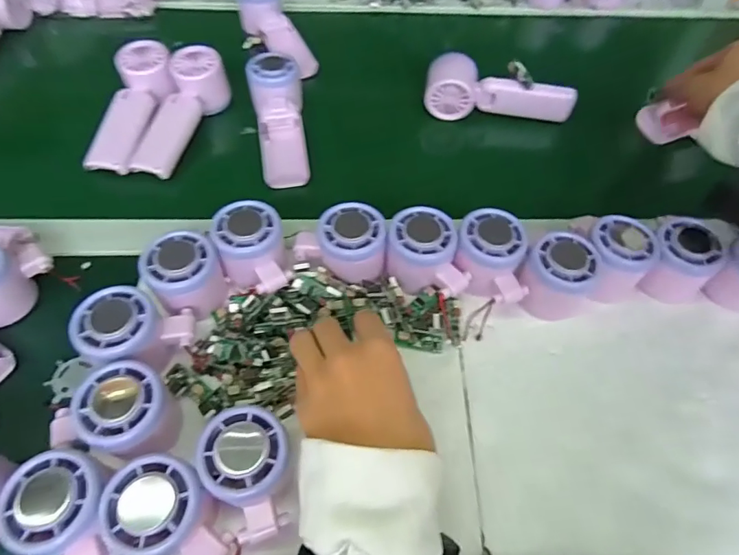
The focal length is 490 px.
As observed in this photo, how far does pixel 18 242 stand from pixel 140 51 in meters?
0.244

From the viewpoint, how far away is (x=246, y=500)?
29.7 centimetres

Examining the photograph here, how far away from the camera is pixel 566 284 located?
15.00 inches

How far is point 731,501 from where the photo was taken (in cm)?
34.5

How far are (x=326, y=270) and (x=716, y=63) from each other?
0.378 meters

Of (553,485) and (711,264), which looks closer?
(553,485)

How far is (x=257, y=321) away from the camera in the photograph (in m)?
0.398

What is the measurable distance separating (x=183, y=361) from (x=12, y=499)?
13.6 centimetres

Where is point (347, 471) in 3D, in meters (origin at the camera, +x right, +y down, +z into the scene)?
(-0.011, 0.100, 0.255)

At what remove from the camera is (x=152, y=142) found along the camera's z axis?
1.677 ft

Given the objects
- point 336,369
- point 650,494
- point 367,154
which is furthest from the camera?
point 367,154

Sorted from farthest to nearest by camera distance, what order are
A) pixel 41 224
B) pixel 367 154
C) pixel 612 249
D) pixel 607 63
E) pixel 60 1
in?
1. pixel 367 154
2. pixel 607 63
3. pixel 60 1
4. pixel 41 224
5. pixel 612 249

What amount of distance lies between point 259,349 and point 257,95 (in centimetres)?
30.8

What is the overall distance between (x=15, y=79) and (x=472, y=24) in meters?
0.675

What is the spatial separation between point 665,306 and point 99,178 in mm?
560

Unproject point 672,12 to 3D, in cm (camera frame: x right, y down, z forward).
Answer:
(44.4, -38.9, 72.4)

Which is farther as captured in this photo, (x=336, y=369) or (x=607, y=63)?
(x=607, y=63)

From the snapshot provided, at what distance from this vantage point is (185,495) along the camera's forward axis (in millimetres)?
288

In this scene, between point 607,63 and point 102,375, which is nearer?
point 102,375

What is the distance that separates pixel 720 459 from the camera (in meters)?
0.360

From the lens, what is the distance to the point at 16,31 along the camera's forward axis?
64.1 centimetres

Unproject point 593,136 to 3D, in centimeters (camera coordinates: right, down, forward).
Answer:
(35.6, -22.4, 78.6)

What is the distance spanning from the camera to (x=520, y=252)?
399mm
